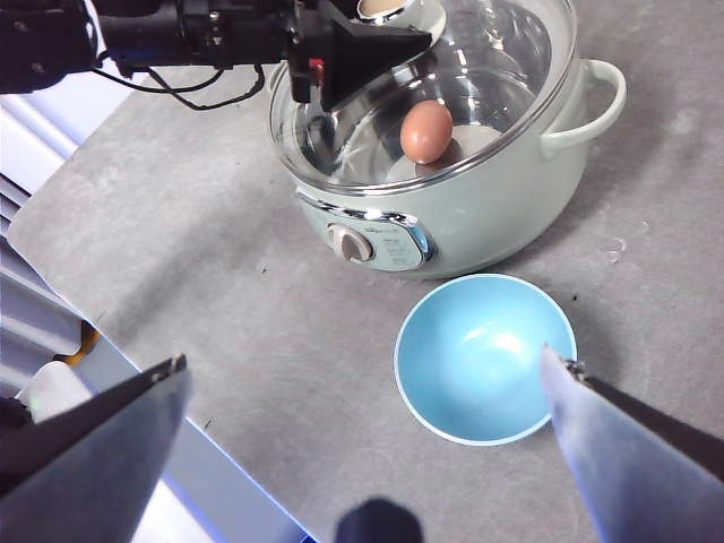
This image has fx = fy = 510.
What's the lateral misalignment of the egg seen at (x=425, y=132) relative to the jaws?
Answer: 4.6 cm right.
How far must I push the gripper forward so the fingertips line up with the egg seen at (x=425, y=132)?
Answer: 31.9 cm.
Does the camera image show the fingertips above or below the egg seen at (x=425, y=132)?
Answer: Below.
